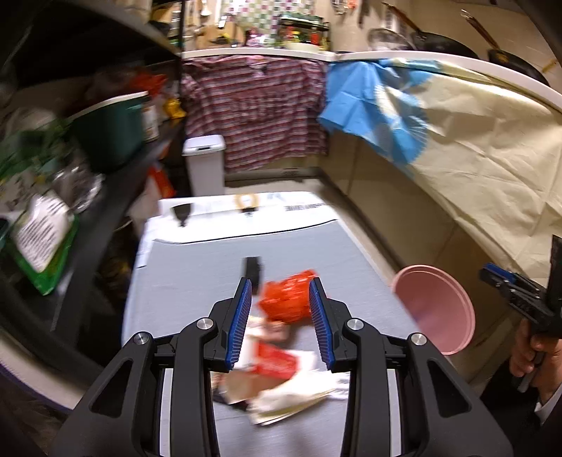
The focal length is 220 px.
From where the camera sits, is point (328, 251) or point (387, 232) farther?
point (387, 232)

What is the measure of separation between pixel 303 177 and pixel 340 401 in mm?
1342

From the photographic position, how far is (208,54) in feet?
2.551

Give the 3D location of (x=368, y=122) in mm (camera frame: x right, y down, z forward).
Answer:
(347, -422, 733)

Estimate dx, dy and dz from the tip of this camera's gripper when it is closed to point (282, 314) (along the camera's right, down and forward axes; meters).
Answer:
(0.002, 0.069, 0.119)

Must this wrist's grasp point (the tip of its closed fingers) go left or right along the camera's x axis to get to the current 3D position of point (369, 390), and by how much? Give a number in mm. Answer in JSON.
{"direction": "right", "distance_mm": 26}

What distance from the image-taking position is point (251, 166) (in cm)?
120.9

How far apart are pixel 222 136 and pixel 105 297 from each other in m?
0.960

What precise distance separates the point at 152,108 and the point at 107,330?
627 millimetres

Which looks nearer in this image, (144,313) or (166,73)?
(144,313)

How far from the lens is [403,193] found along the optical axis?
69.2 centimetres

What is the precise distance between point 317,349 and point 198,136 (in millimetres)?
1128

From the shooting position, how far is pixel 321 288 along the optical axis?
0.356 feet

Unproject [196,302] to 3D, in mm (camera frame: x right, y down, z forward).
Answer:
(-138, 120, 321)

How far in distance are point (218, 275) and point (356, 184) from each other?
32.84 inches

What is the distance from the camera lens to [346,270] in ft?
1.291

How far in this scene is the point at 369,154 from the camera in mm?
847

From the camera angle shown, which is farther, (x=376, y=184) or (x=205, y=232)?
(x=376, y=184)

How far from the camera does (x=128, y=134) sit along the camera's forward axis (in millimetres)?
383

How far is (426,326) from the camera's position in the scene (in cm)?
48.0

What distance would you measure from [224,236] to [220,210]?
82 millimetres

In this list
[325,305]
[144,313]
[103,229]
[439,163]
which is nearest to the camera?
[325,305]

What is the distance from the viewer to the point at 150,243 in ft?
1.345

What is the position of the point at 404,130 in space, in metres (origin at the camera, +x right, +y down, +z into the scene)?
(0.392, -0.312, 0.554)

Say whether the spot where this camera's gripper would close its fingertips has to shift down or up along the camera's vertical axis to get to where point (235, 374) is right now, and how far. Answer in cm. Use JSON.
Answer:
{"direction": "down", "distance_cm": 11.3}

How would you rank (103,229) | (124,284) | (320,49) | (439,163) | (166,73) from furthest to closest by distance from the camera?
(320,49) > (166,73) > (439,163) > (124,284) > (103,229)

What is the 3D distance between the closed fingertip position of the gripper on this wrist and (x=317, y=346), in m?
0.208
